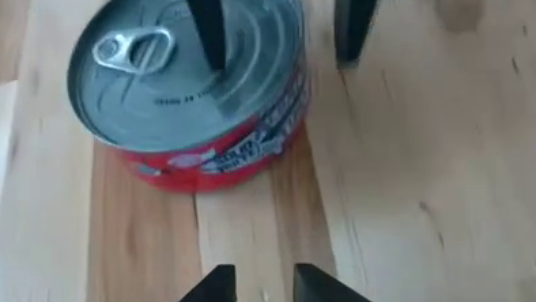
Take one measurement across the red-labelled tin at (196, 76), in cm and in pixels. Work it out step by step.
Actual size ≈ 8.1 cm
Endpoints: (67, 76), (306, 76)
Size in pixels = 306 - 67 = 239 px
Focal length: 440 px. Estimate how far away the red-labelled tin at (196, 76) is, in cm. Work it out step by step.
Distance from the camera = focal length × actual size / size in pixels = 440 × 8.1 / 239 = 14.9 cm
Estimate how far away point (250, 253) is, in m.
0.148
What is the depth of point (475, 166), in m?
0.140
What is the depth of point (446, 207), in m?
0.137
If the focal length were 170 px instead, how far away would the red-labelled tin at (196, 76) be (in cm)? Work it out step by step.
Distance from the camera = focal length × actual size / size in pixels = 170 × 8.1 / 239 = 5.8 cm
